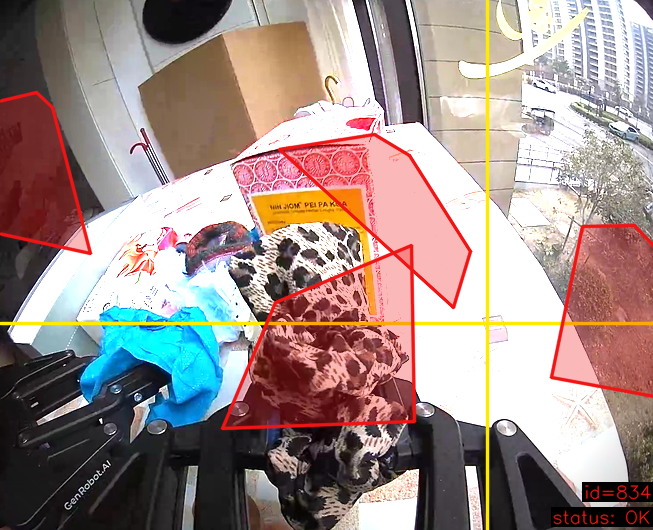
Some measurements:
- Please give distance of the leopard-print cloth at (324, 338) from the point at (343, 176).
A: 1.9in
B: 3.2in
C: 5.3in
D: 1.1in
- B
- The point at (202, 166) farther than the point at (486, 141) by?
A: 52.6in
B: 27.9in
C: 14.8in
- C
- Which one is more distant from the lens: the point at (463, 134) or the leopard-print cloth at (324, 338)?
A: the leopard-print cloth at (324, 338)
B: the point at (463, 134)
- B
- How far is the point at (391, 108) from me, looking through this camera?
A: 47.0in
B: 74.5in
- A
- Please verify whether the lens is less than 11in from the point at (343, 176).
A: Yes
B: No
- A
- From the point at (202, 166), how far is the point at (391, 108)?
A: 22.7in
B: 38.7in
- B
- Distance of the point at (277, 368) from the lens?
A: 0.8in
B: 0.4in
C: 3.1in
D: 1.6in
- C
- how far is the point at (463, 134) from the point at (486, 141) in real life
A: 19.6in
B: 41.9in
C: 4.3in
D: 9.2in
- C
